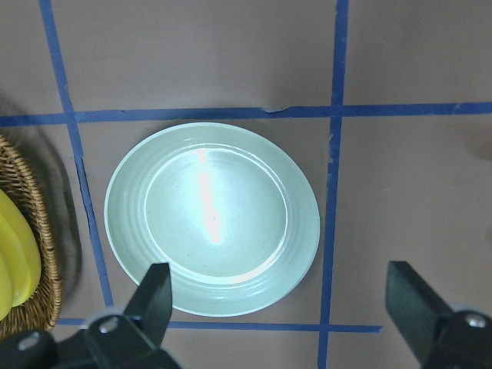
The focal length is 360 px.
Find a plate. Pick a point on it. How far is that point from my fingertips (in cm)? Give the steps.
Where the fingertips would meet: at (277, 270), depth ~ 15.9 cm
Plate: at (205, 199), depth ~ 33.9 cm
Ahead = object depth - fingertip depth = 33.9 - 15.9 = 18.0 cm
Right of the fingertips ~ -5.5 cm
Down from the fingertips ~ -2.4 cm
Straight-line distance = sqrt(ahead**2 + right**2 + down**2) = sqrt(18.0**2 + (-5.5)**2 + (-2.4)**2) = 19.0 cm
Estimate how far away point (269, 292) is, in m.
0.356
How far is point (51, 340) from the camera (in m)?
0.095
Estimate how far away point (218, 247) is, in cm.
35.7
